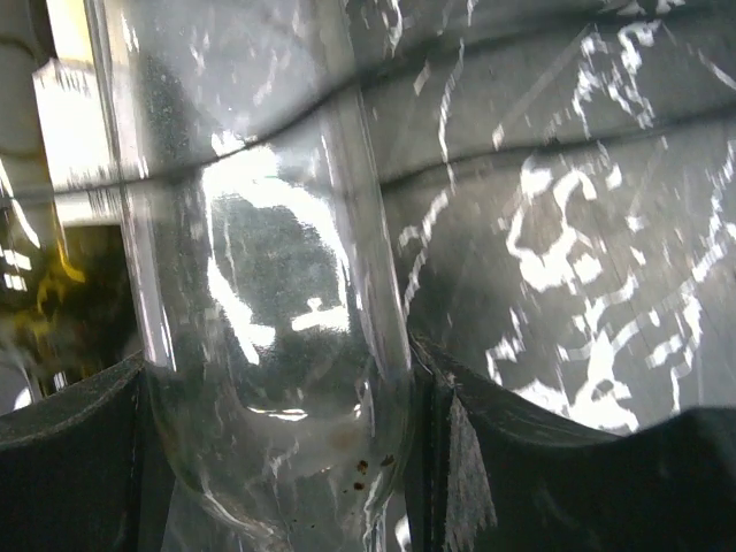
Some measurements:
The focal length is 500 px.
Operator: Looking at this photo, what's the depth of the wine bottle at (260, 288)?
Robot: 4.3 in.
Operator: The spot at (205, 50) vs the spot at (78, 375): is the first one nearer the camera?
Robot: Yep.
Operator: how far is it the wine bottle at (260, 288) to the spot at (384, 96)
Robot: 4.1 in.
